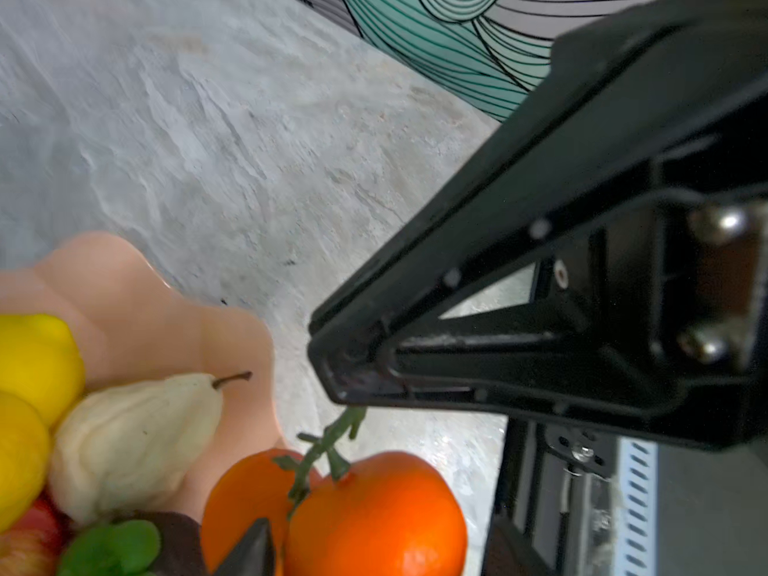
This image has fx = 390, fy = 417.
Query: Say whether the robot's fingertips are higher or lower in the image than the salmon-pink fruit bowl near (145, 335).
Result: The robot's fingertips are lower in the image.
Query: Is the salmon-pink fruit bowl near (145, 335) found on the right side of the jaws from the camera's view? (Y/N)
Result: N
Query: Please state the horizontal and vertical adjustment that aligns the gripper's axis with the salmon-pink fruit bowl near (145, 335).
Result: You'd move 5.5 in to the left and 1.2 in down.
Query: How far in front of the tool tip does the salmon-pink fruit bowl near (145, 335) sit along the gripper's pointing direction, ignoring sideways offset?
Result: I'd say 5.7 in.
